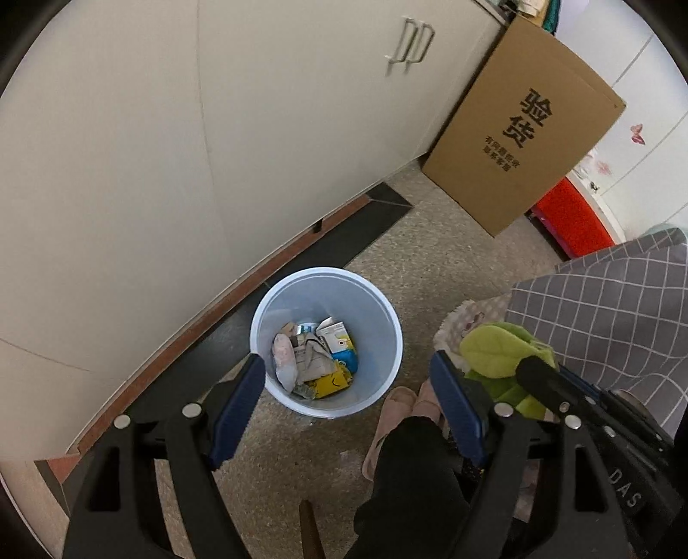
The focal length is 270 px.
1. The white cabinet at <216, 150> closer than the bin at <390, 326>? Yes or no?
yes
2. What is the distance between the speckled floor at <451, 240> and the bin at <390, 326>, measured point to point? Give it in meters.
0.60 meters
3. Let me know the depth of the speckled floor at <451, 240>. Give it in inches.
36 inches
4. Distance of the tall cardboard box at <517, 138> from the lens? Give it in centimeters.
65 centimeters
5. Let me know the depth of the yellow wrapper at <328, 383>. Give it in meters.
0.54 meters
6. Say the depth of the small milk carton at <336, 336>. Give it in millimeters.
573 millimeters
